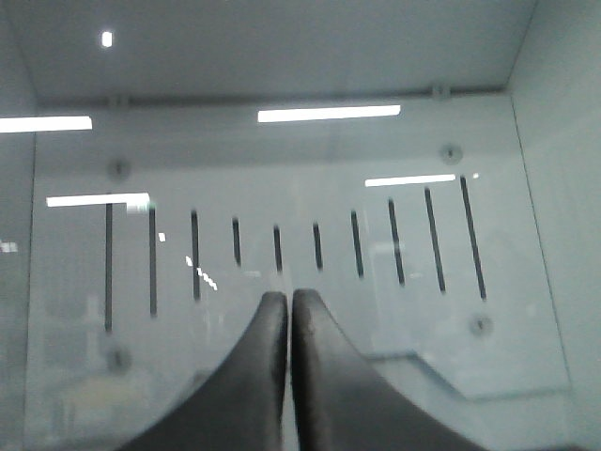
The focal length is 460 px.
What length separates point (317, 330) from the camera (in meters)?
0.09

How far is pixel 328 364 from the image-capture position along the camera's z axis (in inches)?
3.22

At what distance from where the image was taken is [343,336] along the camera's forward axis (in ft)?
0.29

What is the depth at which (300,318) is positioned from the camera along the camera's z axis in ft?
0.33

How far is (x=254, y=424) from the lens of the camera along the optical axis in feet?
0.21

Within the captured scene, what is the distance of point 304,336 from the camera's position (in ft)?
0.31

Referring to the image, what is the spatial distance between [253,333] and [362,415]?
0.03 m

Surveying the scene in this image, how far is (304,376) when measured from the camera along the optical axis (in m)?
0.09

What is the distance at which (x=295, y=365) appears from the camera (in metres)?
0.10

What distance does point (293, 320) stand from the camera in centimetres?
10.1

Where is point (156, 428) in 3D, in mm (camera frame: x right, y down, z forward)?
(-18, 30, 62)

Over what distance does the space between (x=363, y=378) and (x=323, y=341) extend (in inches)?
0.53

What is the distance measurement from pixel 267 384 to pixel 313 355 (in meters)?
0.01

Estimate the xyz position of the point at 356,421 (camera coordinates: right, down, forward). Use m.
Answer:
(0.009, 0.030, 0.064)

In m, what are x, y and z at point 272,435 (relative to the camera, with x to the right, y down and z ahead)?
(-0.002, 0.030, 0.061)
